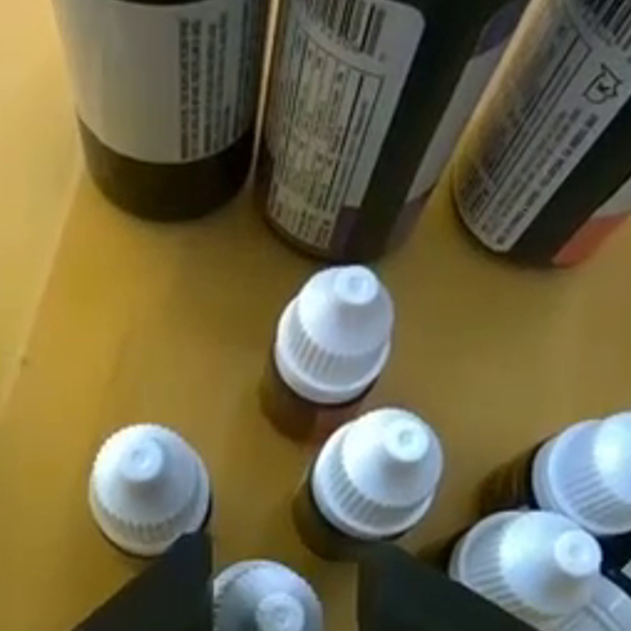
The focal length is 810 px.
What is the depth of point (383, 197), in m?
0.139
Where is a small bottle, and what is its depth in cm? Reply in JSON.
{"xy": [334, 329], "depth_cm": 11.4}
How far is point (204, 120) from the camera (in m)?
0.133
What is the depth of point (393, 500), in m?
0.112
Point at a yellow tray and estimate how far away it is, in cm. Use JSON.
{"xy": [3, 321], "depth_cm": 15.4}
